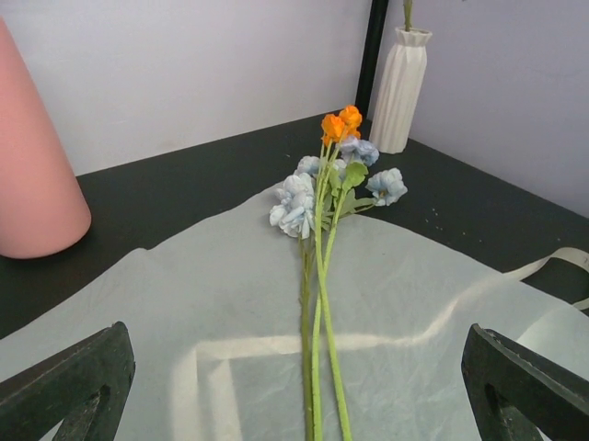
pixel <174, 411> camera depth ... 33cm
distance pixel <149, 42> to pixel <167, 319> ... 47cm
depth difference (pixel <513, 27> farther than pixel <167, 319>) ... 28cm
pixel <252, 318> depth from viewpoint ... 41cm
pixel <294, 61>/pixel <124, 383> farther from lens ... pixel <294, 61>
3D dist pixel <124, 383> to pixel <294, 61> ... 83cm
